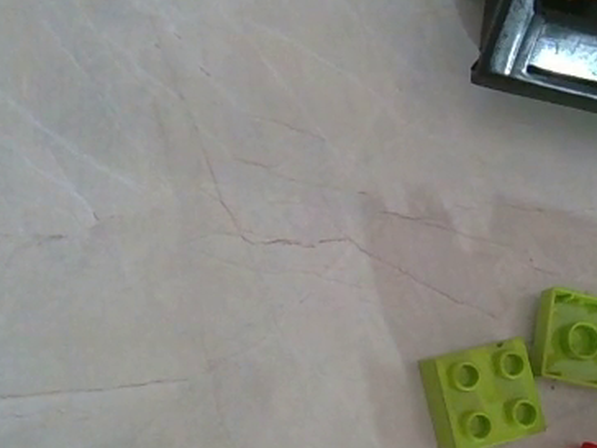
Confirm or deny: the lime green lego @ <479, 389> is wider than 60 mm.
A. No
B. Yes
A. No
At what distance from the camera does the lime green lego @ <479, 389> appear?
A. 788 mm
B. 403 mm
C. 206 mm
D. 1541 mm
C. 206 mm
